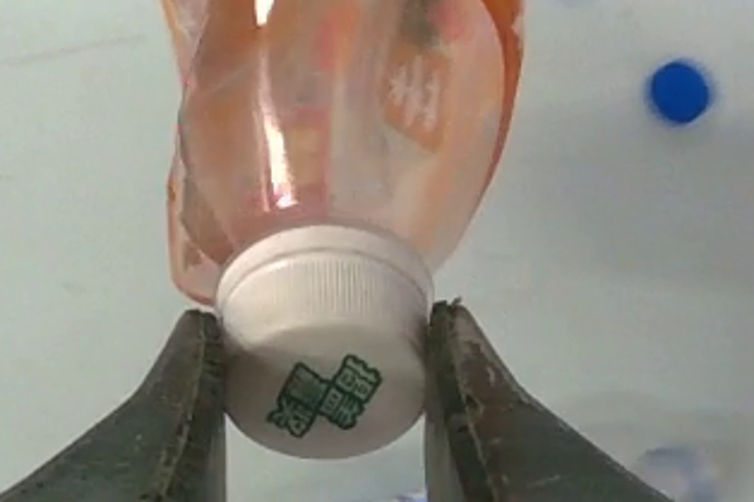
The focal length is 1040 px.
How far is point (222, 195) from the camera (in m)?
0.151
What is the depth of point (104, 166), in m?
0.421
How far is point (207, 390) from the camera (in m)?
0.109
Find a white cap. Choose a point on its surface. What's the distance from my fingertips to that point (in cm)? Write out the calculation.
Where the fingertips would meet: pixel (332, 328), depth: about 14.9 cm
White cap: pixel (325, 347), depth: about 12.8 cm
Ahead = object depth - fingertip depth = 12.8 - 14.9 = -2.1 cm
Right of the fingertips: about -0.1 cm
Down from the fingertips: about 0.0 cm
Total distance = sqrt(ahead^2 + right^2 + down^2) = sqrt((-2.1)^2 + (-0.1)^2 + 0.0^2) = 2.1 cm
